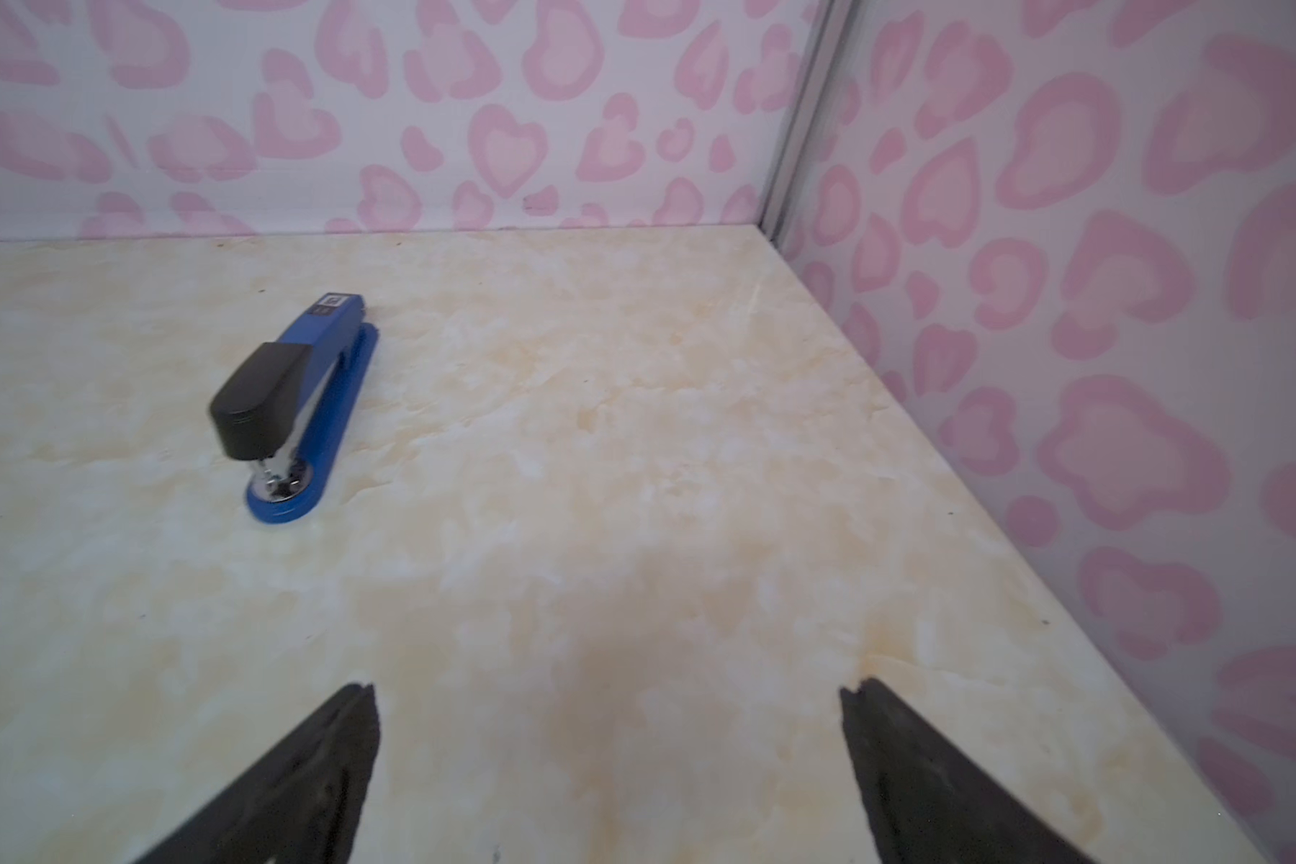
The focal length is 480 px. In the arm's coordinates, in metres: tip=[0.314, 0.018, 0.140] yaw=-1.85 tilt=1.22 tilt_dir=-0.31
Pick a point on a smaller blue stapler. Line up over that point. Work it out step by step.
Smaller blue stapler: pixel (284, 403)
Where the gripper would land: (572, 817)
Offset right in the picture ~ -0.151 m
Offset up in the picture ~ 0.147 m
Picture right, in the arm's axes = (cos(yaw), sin(yaw)) = (cos(-1.85), sin(-1.85)) = (-0.276, -0.961)
Picture up, in the arm's axes = (-sin(yaw), cos(yaw)) = (0.961, -0.276)
Move = offset right * picture right + offset up * picture up = -0.151 * (-0.276, -0.961) + 0.147 * (0.961, -0.276) = (0.183, 0.105) m
Goal = tip + move = (0.314, 0.018) + (0.183, 0.105) = (0.497, 0.123) m
Distance to move = sqrt(0.183**2 + 0.105**2) = 0.211 m
Lined up already (within 0.02 m)? 0.211 >= 0.02, so no
